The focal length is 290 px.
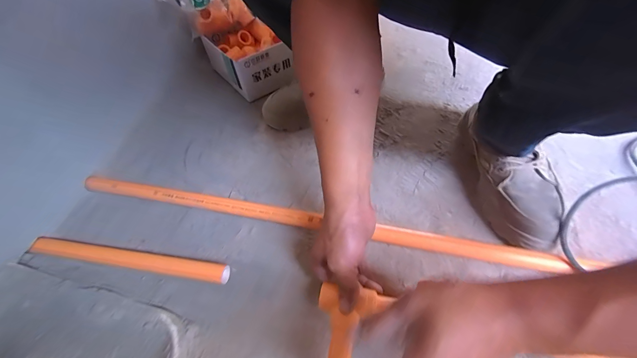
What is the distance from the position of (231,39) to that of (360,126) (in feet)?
1.75

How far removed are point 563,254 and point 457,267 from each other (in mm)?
129

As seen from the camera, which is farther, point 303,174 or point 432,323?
point 303,174

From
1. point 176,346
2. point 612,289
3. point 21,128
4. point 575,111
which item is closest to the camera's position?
point 612,289

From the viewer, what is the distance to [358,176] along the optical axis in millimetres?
335

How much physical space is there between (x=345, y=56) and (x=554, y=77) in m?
0.19

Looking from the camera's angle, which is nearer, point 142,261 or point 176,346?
point 176,346

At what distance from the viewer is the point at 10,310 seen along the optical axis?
0.40 metres

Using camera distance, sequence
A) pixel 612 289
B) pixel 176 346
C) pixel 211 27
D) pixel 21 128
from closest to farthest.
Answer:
pixel 612 289 → pixel 176 346 → pixel 21 128 → pixel 211 27

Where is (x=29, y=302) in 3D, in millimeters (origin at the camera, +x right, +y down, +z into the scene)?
(-400, 171, 401)

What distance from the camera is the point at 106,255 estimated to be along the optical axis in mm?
456

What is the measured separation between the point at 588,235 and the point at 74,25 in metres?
0.86

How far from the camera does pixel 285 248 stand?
0.45 meters

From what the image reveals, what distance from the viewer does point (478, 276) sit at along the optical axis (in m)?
0.40

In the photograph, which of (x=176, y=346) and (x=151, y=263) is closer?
(x=176, y=346)

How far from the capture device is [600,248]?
0.41 m

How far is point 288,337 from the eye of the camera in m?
0.38

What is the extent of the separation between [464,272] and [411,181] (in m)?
0.17

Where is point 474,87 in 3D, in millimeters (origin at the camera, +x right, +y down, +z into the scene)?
(345, -203, 645)

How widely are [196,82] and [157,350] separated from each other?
577 mm

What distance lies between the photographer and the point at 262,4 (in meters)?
0.42

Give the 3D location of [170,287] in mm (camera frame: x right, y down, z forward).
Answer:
(-214, 157, 422)

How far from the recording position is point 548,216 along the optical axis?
38.9 centimetres
